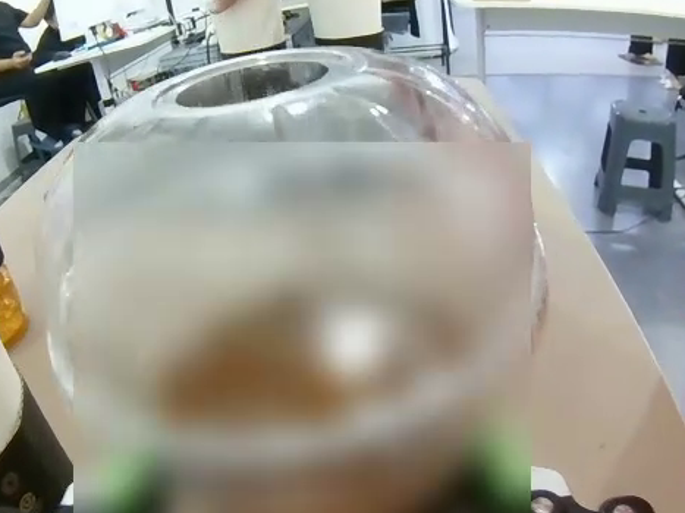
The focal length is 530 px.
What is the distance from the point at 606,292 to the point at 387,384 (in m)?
0.259

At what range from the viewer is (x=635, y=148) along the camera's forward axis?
84.94 inches

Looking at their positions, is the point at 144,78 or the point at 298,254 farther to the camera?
the point at 144,78

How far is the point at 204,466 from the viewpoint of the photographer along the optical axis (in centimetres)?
8.1

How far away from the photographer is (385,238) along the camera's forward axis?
0.084 m

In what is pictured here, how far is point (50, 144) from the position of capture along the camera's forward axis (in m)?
2.698

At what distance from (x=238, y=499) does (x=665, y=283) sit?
73.50 inches

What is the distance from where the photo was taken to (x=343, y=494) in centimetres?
8.3

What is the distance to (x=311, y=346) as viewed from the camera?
8.2cm

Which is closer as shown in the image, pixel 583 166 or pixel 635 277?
pixel 635 277

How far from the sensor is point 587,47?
390.5 cm

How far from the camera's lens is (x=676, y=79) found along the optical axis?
3.184 metres

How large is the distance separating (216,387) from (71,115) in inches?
120.28

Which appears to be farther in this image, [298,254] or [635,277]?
[635,277]

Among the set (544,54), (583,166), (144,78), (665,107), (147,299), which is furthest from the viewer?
(544,54)

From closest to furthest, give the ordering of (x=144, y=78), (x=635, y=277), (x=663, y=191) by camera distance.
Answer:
(x=635, y=277) → (x=663, y=191) → (x=144, y=78)

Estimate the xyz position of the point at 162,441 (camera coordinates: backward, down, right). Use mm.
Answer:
(-81, 31, -30)

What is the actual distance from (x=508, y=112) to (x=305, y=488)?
10.847 feet

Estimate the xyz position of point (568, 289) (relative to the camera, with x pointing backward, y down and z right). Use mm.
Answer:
(-298, 19, 135)

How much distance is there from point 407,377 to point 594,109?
3.461m

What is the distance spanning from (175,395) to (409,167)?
0.053m

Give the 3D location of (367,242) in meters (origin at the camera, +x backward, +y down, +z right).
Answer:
(-0.083, -0.002, 0.004)

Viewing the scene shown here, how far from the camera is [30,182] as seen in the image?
59.6cm
